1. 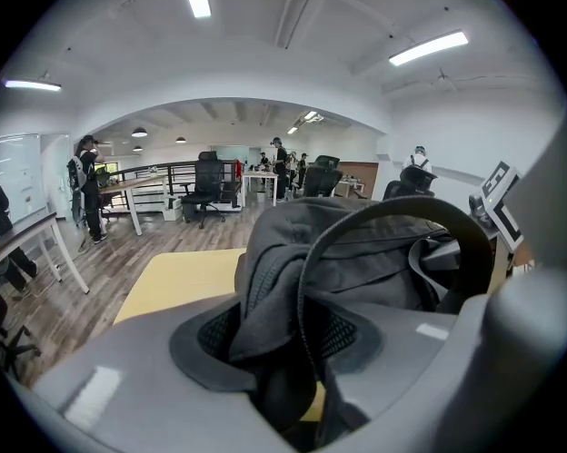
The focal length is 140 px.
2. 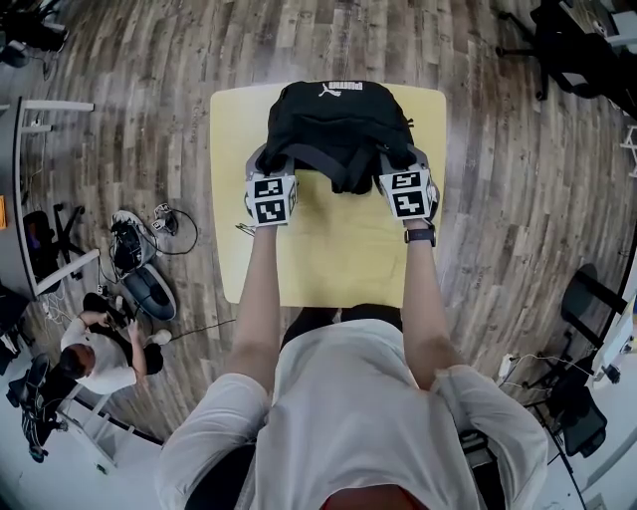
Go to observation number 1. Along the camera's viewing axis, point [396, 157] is 2.58 metres out.
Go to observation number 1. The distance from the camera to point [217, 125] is 4.34 metres.
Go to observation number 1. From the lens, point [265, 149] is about 5.11 metres away.
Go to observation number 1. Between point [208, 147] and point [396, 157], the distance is 6.21 metres.
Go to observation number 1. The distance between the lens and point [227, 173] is 2.44 metres.
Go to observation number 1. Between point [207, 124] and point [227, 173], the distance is 3.96 metres.
